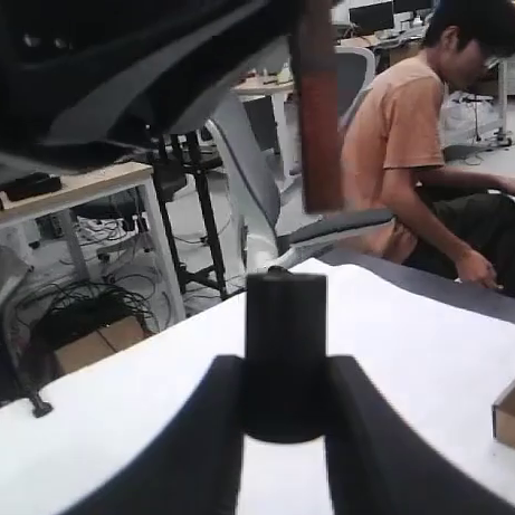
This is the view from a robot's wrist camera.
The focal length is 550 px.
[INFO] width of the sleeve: 0.15m
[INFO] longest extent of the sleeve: 0.23m
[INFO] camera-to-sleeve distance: 1.50m
